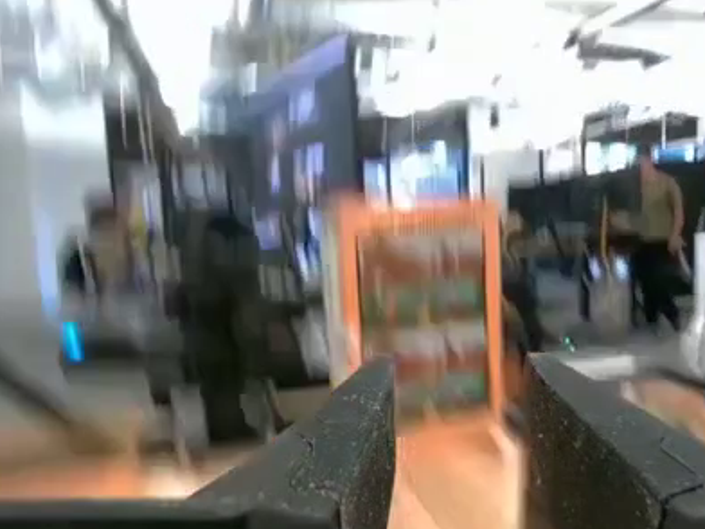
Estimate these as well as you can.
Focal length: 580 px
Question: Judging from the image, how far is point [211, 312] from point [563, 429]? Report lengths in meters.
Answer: 0.658 meters

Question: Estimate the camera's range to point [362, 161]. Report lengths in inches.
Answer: 48.0 inches

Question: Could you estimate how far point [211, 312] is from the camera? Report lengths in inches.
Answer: 27.9 inches

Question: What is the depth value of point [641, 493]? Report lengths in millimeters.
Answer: 59 millimeters

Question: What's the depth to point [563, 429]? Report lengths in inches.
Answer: 3.2 inches

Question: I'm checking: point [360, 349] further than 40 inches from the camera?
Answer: no

